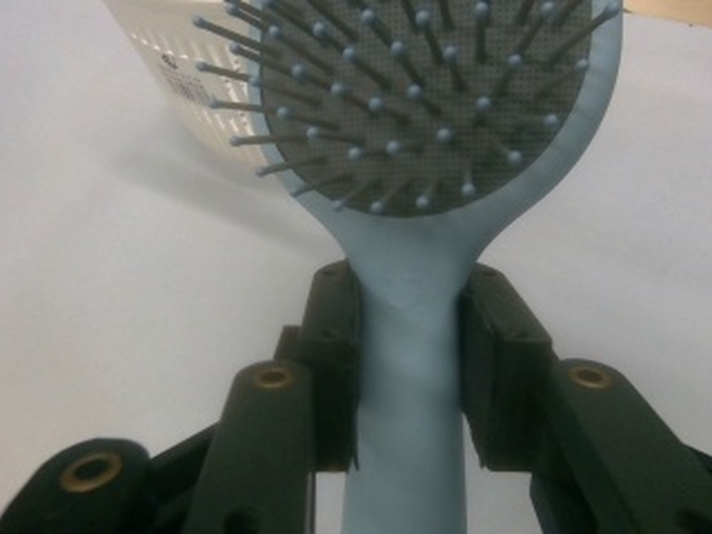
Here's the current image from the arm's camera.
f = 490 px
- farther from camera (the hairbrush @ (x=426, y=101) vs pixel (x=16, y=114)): Pixel (x=16, y=114)
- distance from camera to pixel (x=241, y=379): 7.0 cm
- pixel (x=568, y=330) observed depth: 19.8 cm
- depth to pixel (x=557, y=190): 23.4 cm
